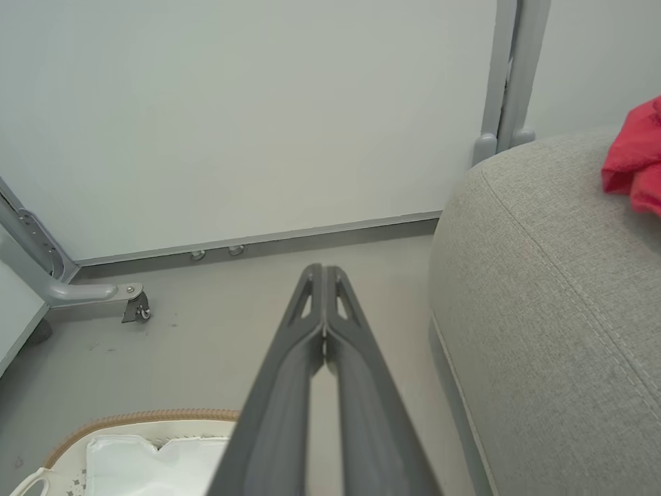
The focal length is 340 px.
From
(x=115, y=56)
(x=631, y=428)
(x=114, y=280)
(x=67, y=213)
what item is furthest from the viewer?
(x=114, y=280)

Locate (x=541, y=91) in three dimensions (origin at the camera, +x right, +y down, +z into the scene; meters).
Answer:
(0.366, -0.270, 0.593)

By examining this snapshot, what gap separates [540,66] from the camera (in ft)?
1.857

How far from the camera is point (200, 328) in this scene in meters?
0.681

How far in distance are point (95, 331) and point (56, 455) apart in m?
0.400

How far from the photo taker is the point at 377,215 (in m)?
0.743

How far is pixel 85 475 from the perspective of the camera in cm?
38.8

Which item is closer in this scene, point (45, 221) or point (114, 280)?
point (45, 221)

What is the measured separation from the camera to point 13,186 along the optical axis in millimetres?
647

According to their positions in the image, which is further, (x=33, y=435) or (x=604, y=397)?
(x=33, y=435)

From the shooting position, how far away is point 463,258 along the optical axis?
1.166 ft

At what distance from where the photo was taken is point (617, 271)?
23.1 centimetres

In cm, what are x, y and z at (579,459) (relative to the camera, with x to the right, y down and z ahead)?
(15.1, 12.8, 20.6)

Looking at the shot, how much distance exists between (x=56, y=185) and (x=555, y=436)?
870 millimetres

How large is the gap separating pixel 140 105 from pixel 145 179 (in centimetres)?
14.9

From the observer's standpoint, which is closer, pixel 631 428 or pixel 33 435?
pixel 631 428

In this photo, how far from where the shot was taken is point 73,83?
0.534 m

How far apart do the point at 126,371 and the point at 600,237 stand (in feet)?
2.425

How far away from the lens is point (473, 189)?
0.375 metres

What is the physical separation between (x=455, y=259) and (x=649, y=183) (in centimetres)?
17.6

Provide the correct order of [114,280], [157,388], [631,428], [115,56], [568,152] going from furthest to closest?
[114,280] → [157,388] → [115,56] → [568,152] → [631,428]

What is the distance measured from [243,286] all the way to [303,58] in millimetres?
474

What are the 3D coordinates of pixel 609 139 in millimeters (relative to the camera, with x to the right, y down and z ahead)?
(272, -106, 335)
